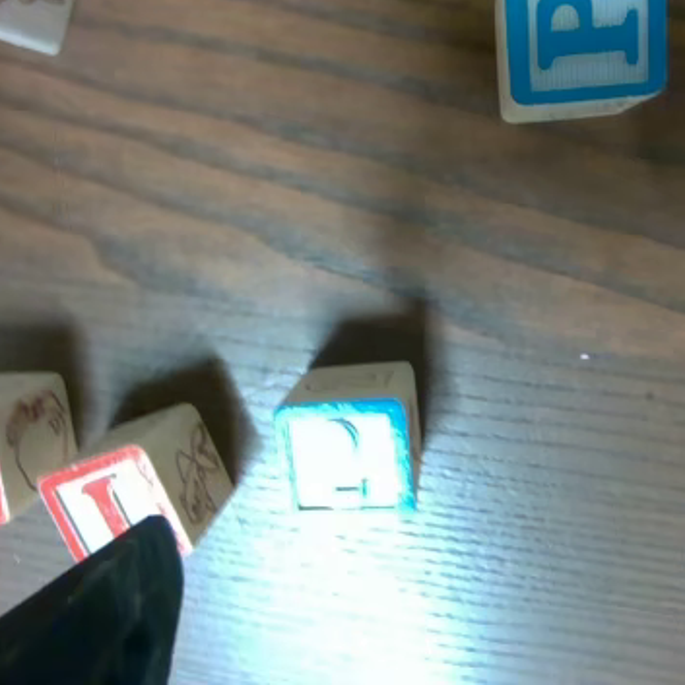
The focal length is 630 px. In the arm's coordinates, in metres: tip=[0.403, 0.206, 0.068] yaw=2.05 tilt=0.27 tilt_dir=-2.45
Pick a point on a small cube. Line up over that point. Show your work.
Small cube: at (344, 416)
Where the gripper would land: (436, 417)
Offset right in the image ≈ -0.019 m
Offset up in the image ≈ 0.009 m
Image right, in the arm's axes = (cos(yaw), sin(yaw)) = (cos(2.05), sin(2.05)) = (-0.461, 0.887)
Image up, in the arm's axes = (-sin(yaw), cos(yaw)) = (-0.887, -0.461)
Move = offset right × image right + offset up × image up = -0.019 × (-0.461, 0.887) + 0.009 × (-0.887, -0.461) = (0.001, -0.021) m
New position = tip + move = (0.403, 0.206) + (0.001, -0.021) = (0.404, 0.185) m
Distance to move = √(0.001² + (-0.021)²) = 0.021 m
Already lined up (within 0.02 m)? 0.021 ≥ 0.02, so no
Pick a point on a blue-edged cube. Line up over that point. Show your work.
Blue-edged cube: at (583, 33)
Where the gripper would land: (436, 417)
Offset right in the image ≈ 0.029 m
Offset up in the image ≈ 0.085 m
Image right, in the arm's axes = (cos(yaw), sin(yaw)) = (cos(2.05), sin(2.05)) = (-0.461, 0.887)
Image up, in the arm's axes = (-sin(yaw), cos(yaw)) = (-0.887, -0.461)
Move = offset right × image right + offset up × image up = 0.029 × (-0.461, 0.887) + 0.085 × (-0.887, -0.461) = (-0.089, -0.013) m
New position = tip + move = (0.403, 0.206) + (-0.089, -0.013) = (0.314, 0.193) m
Distance to move = √((-0.089)² + (-0.013)²) = 0.090 m
Already lined up (within 0.02 m)? 0.090 ≥ 0.02, so no
